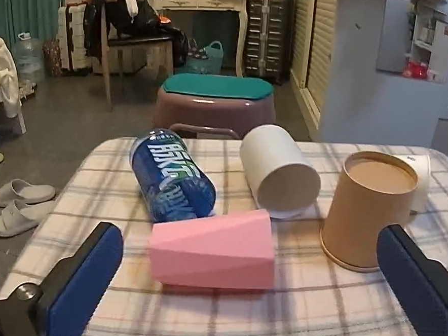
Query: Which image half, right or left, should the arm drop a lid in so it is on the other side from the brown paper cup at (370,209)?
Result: left
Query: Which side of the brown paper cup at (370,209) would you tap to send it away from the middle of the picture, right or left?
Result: left
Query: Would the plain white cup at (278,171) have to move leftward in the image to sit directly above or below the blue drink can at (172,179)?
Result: yes
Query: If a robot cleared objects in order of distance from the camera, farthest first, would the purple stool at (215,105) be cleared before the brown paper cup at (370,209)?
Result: yes
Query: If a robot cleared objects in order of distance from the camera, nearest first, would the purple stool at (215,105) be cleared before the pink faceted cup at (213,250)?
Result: no
